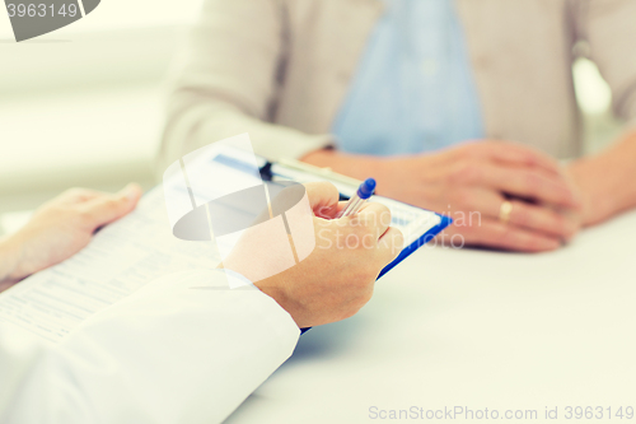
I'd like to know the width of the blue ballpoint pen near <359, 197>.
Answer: 0.9 cm
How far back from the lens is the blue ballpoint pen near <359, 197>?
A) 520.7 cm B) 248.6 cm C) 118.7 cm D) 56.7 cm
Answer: D) 56.7 cm
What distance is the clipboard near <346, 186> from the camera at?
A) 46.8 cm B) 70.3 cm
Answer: B) 70.3 cm
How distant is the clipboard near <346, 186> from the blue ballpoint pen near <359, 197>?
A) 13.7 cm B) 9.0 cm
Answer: A) 13.7 cm
